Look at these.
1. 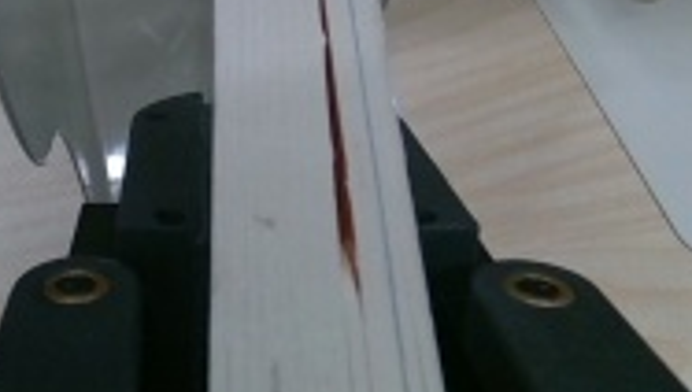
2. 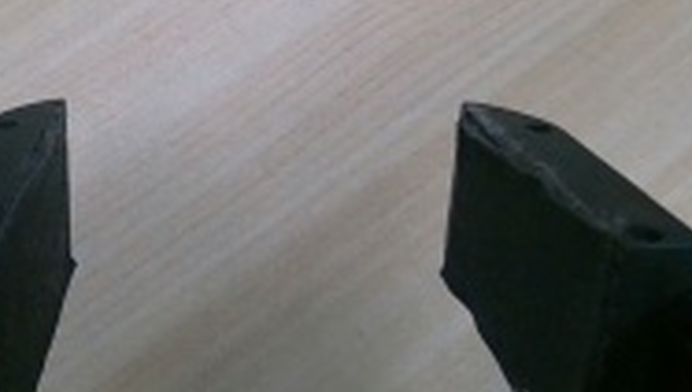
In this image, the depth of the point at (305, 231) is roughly 0.135 m.
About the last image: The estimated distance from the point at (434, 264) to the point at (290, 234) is 0.024 m.
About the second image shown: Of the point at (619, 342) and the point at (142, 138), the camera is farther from the point at (142, 138).
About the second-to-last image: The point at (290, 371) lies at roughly 0.067 m from the camera.
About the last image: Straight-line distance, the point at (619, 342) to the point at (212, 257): 0.070 m.
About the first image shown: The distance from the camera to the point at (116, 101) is 0.216 m.
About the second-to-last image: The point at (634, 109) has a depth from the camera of 0.247 m.
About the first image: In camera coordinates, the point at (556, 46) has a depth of 0.251 m.
